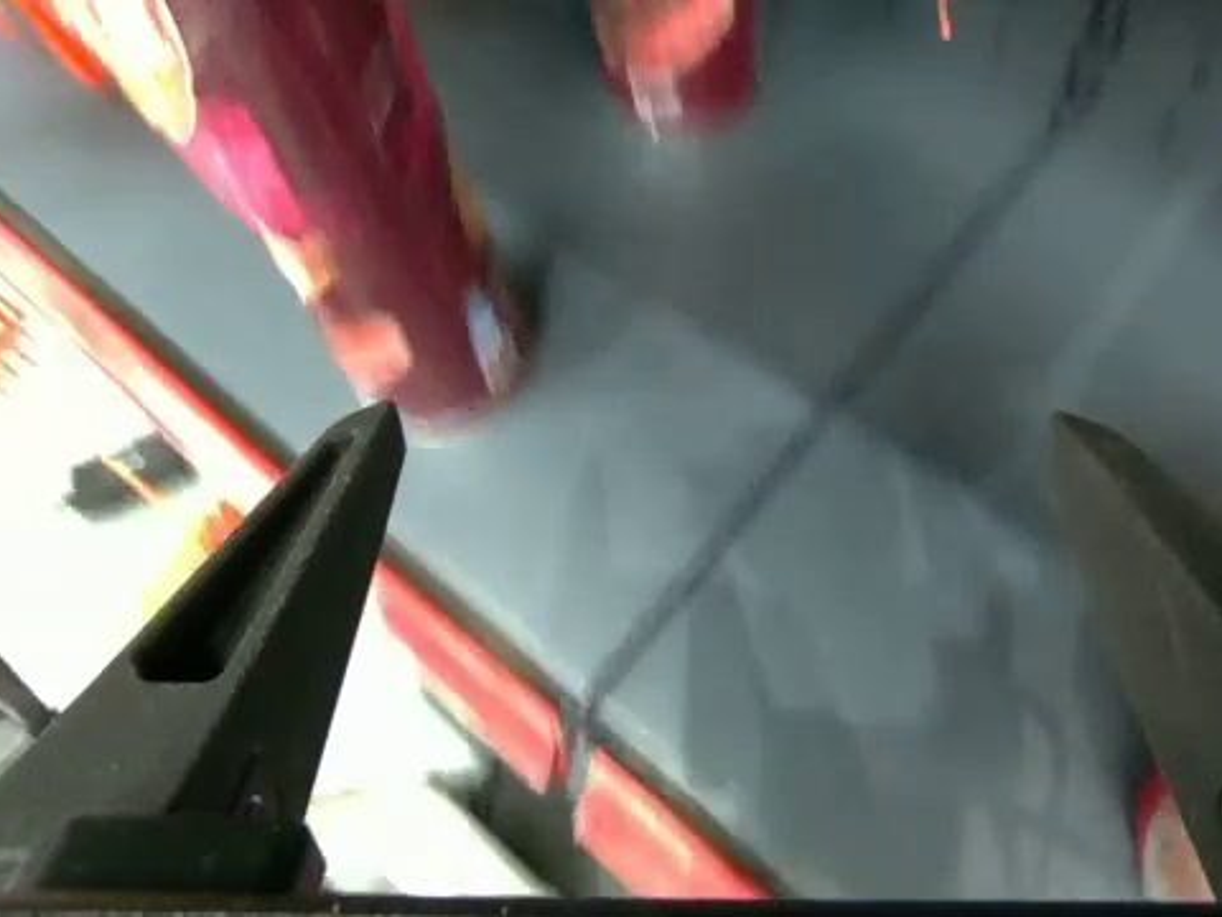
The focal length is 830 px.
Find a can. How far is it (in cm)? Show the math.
Pixel: (675, 42)
Opposite edges: (604, 64), (754, 64)
Apparent size = 754 - 604 = 150 px
Physical size ≈ 6.1 cm
Distance from the camera = focal length · physical size / apparent size = 830 · 6.1 / 150 = 33.8 cm
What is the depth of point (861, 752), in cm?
24.3
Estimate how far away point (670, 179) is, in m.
0.345
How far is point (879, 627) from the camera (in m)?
0.259
